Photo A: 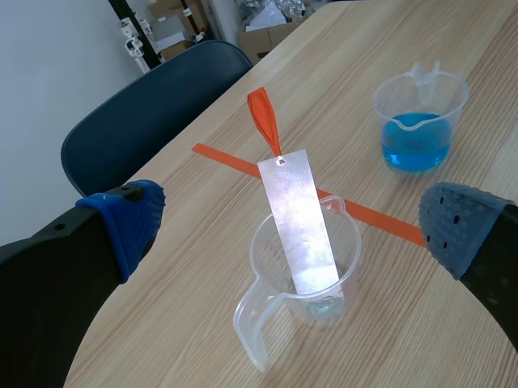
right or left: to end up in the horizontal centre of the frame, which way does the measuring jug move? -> left
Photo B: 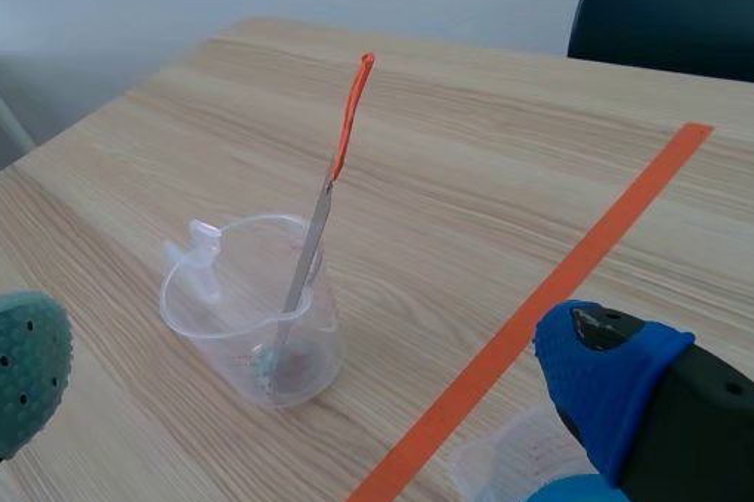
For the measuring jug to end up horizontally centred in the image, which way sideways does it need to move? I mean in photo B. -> right
